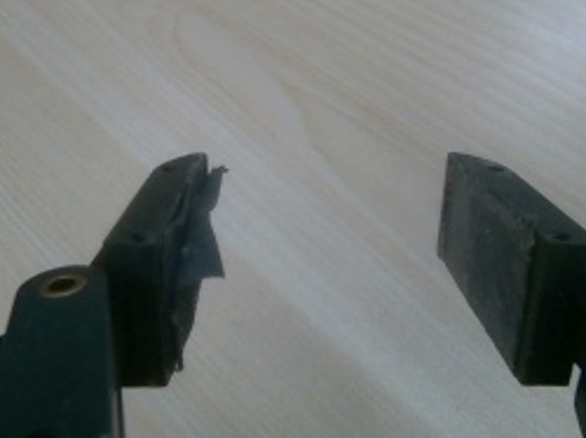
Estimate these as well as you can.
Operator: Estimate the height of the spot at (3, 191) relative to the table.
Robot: 0.0 centimetres
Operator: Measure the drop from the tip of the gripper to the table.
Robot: 7.6 centimetres
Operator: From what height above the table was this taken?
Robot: 17.3 centimetres
